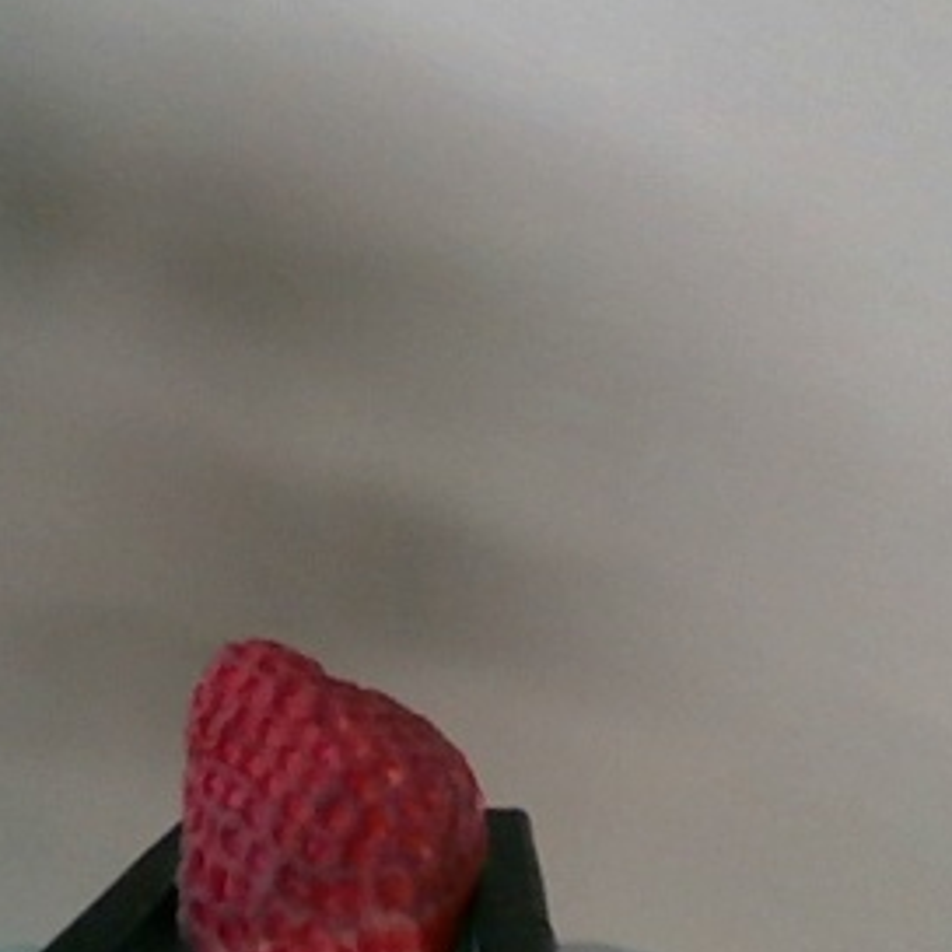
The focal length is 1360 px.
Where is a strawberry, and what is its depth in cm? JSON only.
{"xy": [327, 841], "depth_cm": 12.8}
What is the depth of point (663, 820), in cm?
28.1
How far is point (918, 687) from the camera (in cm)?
27.6
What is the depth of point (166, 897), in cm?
13.7
